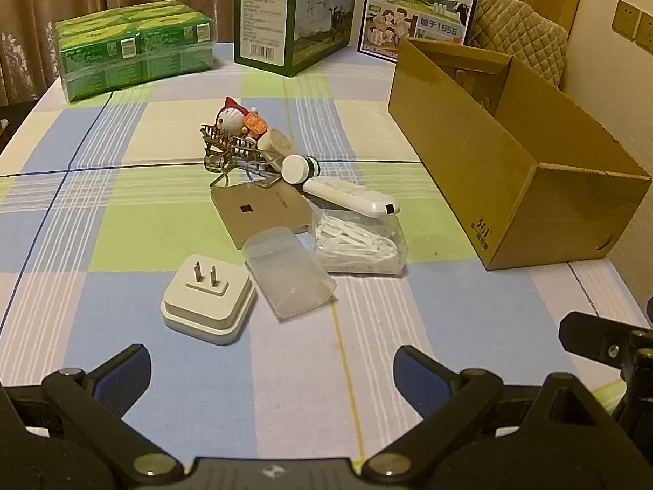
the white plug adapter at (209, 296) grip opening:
64 mm
